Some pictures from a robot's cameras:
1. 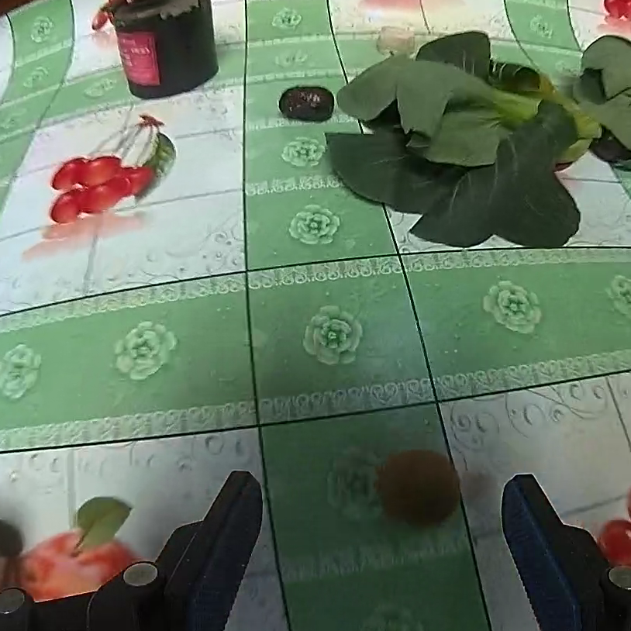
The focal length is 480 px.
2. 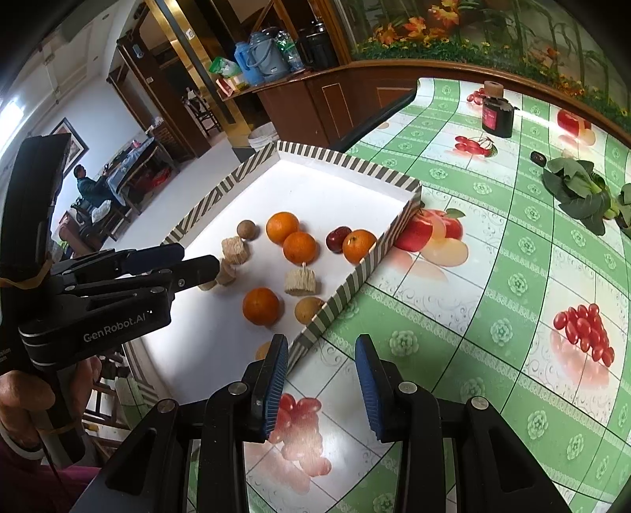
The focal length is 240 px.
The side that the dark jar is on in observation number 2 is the right.
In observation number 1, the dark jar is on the left.
